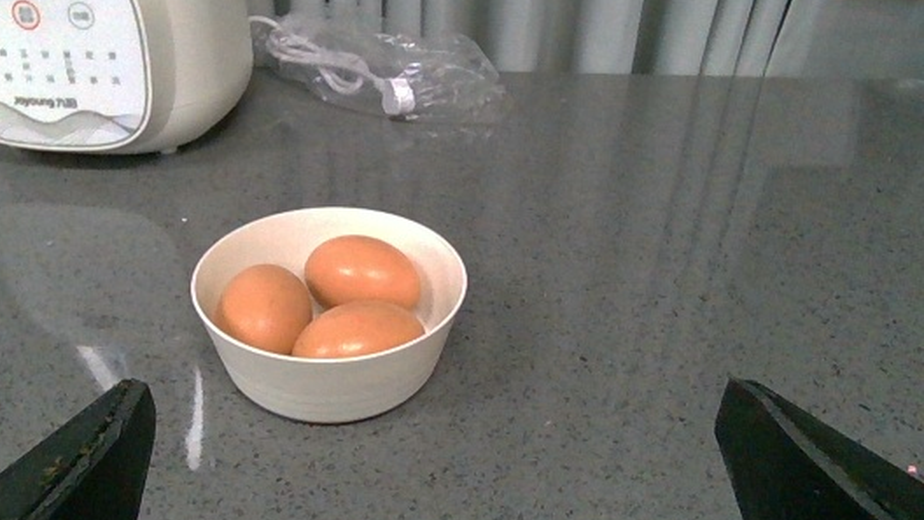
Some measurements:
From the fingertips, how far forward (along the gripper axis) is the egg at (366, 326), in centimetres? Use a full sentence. The along-axis distance from the fingertips to the egg at (366, 326) works out to 14.9 cm.
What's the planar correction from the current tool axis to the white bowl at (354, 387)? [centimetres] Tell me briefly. The gripper should go 1.3 cm left and 11.3 cm down.
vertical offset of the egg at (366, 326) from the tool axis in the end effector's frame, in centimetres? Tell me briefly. Shift 9.8 cm down.
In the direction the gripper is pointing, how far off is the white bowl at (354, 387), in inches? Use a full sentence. In the gripper's forward direction, the gap from the tips to the white bowl at (354, 387) measures 5.1 in.
